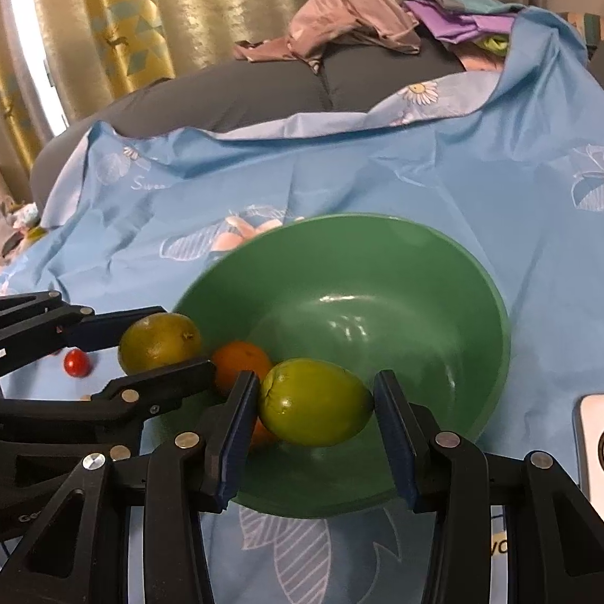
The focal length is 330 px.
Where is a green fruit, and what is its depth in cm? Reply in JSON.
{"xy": [313, 402], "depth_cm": 10.2}
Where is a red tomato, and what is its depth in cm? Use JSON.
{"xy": [77, 364], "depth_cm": 26.1}
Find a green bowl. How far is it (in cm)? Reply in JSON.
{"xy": [366, 295], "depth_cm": 26.1}
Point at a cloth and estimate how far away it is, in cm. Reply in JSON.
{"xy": [363, 15], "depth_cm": 41.9}
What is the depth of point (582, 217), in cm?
32.8
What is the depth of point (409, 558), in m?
0.132
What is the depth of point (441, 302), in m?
0.218
